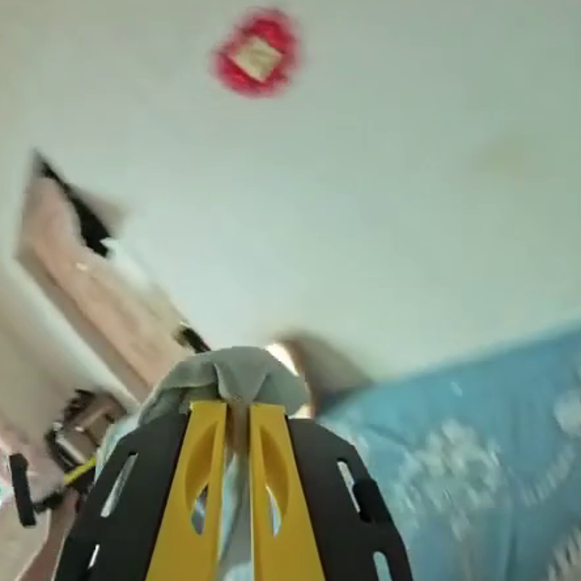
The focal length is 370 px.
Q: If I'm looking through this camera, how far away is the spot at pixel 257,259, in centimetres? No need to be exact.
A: 165
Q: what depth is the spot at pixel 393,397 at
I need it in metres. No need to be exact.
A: 1.46
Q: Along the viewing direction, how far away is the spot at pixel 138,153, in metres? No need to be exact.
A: 1.64
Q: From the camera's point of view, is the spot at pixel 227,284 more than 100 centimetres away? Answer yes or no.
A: yes
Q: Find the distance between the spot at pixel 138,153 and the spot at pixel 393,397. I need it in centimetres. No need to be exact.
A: 157
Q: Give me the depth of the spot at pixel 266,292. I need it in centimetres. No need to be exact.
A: 171
